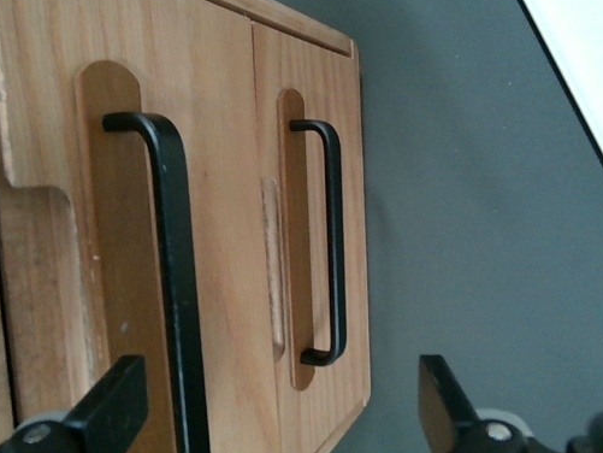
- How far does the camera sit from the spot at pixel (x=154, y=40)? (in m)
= 0.207
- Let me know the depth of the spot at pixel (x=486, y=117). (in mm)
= 371
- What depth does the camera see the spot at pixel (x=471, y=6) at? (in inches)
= 14.2
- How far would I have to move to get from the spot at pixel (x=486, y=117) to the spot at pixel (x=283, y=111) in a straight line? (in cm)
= 17.8
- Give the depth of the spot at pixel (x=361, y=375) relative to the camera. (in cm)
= 44.2
